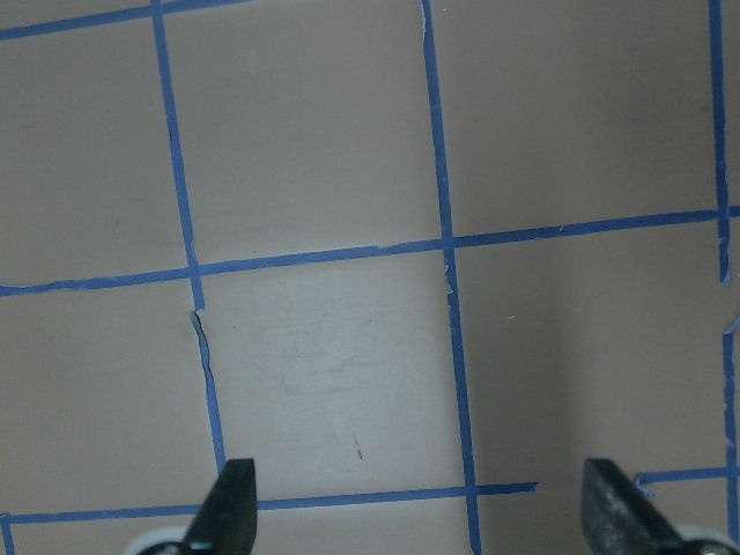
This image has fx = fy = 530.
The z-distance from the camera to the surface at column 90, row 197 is 50.3 cm.
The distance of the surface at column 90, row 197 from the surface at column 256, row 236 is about 16.2 cm.
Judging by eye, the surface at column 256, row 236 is 49.7 cm from the camera.
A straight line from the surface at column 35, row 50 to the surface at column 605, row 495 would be 57.7 cm long.
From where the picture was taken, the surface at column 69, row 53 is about 48.7 cm away.
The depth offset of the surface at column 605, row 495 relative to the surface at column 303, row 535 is -40.0 cm.
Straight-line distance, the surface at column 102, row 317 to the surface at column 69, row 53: 24.6 cm.
